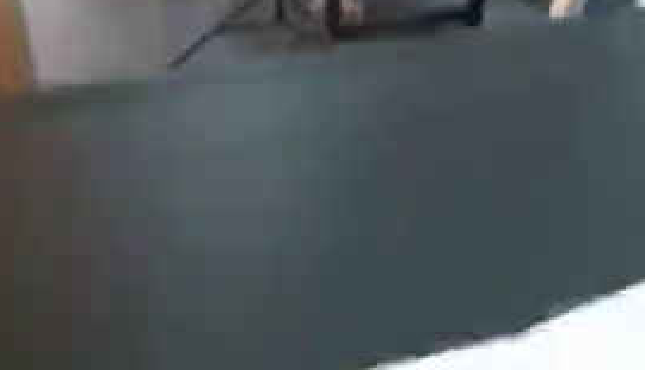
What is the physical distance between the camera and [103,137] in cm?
51.7

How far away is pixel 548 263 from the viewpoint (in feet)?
1.387

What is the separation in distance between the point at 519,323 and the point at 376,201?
115 mm

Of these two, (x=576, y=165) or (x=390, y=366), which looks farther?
(x=576, y=165)

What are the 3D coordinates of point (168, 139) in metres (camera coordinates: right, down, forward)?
(-0.103, -0.030, 0.517)

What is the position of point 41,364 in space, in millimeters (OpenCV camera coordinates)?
(-128, 82, 340)

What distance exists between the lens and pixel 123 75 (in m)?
2.492

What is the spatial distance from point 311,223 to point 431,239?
64 millimetres

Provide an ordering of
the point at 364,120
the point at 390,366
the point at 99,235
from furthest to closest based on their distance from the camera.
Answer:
the point at 364,120 → the point at 99,235 → the point at 390,366

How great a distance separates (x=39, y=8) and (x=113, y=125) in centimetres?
278.7

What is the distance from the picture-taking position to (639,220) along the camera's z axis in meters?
0.456

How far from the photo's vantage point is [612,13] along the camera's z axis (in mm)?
705

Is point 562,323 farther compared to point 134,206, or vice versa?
point 134,206

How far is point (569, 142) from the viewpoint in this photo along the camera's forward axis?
526mm

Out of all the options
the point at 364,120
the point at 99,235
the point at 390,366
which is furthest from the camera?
the point at 364,120

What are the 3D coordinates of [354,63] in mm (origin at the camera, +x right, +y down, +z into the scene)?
(22, -92, 624)

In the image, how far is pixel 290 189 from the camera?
0.473 m

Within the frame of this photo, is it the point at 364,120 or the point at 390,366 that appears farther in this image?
the point at 364,120

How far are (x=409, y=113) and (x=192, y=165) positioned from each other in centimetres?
15.8

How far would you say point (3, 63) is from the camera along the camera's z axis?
1011mm

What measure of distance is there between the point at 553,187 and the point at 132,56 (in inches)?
91.50

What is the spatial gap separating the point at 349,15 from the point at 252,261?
2526 mm

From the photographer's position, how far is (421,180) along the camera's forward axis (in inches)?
19.10
